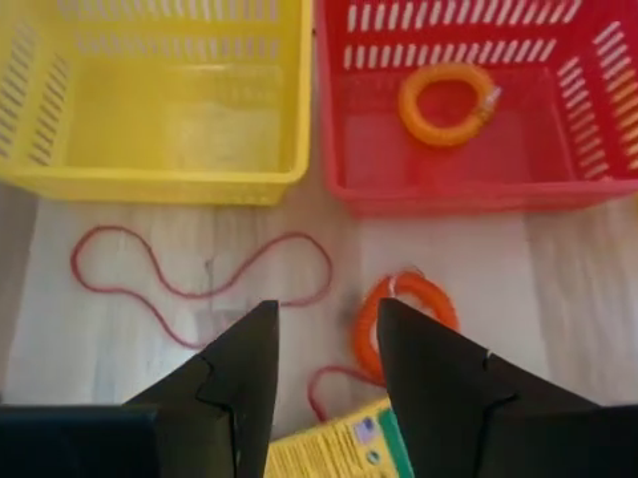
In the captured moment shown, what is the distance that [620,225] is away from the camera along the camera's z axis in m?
0.23

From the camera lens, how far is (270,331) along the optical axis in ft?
0.28

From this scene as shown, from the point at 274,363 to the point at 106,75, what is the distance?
9.07 inches

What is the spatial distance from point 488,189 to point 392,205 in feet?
0.14

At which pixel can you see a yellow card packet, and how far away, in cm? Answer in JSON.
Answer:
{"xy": [343, 449], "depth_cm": 18.1}

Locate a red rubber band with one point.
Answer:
(196, 295)

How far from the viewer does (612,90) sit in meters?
0.22

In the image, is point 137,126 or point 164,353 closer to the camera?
point 164,353

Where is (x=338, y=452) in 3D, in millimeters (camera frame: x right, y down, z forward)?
(8, 90, 181)

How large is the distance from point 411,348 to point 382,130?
0.18 metres

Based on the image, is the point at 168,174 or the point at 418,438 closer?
the point at 418,438

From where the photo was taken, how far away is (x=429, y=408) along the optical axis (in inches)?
3.04

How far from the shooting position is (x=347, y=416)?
185mm

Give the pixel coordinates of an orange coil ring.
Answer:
[367, 332]

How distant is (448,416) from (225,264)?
166 millimetres

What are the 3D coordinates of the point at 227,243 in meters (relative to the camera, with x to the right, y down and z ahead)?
(-0.048, 0.003, 0.224)

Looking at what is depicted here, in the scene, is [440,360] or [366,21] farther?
[366,21]

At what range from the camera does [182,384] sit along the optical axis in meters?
0.06

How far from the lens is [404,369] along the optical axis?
0.09 meters

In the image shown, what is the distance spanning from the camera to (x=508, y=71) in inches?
10.04
